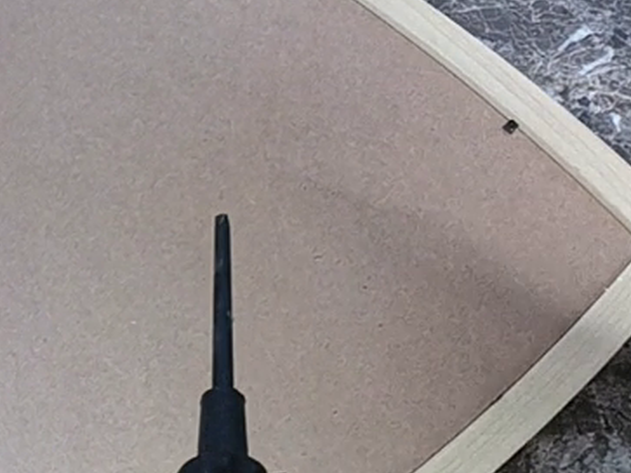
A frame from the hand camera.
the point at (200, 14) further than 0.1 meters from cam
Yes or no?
Yes

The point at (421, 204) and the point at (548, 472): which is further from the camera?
The point at (421, 204)

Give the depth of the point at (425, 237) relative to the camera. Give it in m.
Roughly 0.234 meters

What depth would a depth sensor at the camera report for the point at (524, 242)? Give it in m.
Roughly 0.228 meters

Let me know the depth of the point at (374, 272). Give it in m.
Roughly 0.231 meters

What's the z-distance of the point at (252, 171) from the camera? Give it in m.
Roughly 0.253 meters

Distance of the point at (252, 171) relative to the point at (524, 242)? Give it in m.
Roughly 0.117 meters

